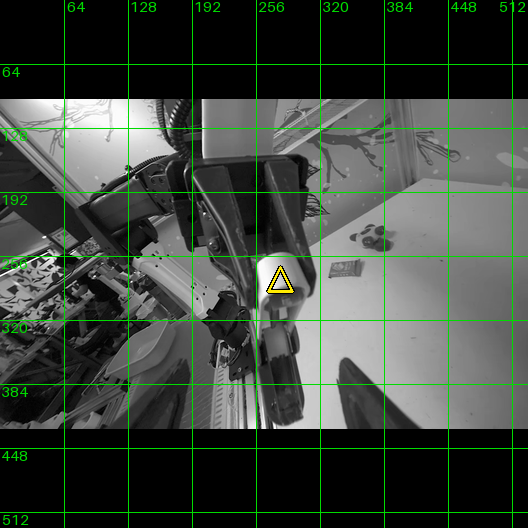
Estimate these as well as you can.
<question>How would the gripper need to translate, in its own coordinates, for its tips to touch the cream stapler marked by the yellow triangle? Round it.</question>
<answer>Right by 1 cm, then up by 5 cm, then back by 0 cm.</answer>
